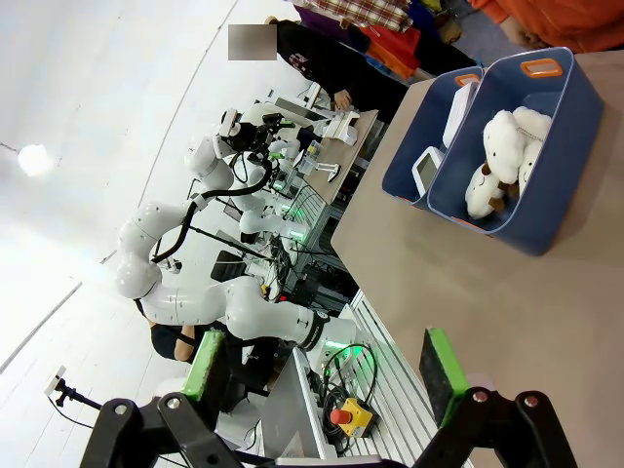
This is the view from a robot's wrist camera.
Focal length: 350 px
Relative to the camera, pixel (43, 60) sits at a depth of 2.58 meters.
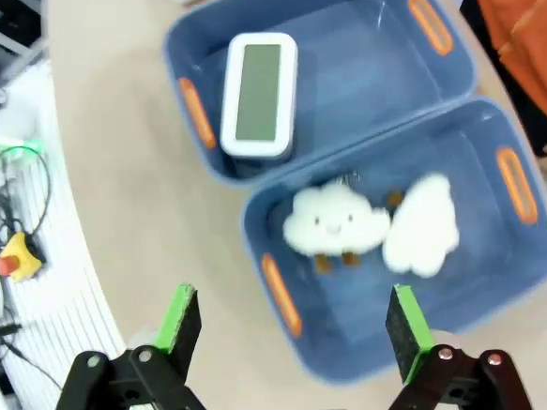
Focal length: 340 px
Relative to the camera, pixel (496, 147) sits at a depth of 0.30 meters.
